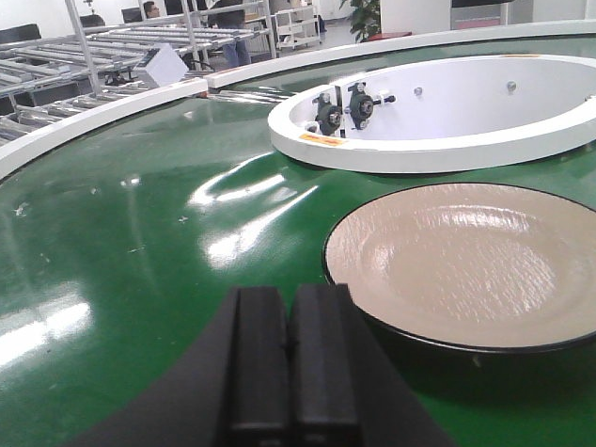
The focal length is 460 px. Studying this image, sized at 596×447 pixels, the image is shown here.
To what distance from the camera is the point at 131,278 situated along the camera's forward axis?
464mm

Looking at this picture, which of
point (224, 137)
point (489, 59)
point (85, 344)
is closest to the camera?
point (85, 344)

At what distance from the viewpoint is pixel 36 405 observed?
328 mm

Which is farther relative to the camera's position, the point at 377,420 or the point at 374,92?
the point at 374,92

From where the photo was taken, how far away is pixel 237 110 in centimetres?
106.1

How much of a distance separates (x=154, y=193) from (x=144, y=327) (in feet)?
1.04

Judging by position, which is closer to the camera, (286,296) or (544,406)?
(544,406)

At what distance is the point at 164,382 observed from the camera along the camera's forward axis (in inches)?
3.28

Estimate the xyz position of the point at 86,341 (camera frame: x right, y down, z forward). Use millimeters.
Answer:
(-173, 96, 384)

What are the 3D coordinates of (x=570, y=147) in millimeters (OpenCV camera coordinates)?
(334, -94, 579)

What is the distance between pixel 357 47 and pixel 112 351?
1.36 metres

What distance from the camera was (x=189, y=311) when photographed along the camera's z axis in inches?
15.83

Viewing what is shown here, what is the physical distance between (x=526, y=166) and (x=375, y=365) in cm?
54.5

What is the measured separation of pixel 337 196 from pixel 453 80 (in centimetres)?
63.5

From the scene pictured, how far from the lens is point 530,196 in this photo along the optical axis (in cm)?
40.6

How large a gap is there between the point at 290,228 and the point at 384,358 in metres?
0.42

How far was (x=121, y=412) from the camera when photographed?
75mm

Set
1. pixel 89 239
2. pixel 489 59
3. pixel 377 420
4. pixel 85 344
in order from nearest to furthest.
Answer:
1. pixel 377 420
2. pixel 85 344
3. pixel 89 239
4. pixel 489 59

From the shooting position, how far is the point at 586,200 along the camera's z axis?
469mm

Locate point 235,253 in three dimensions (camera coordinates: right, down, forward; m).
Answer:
(-0.064, 0.031, 0.478)

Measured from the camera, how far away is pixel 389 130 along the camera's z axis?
1.08 meters

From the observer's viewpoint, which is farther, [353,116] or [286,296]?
[353,116]
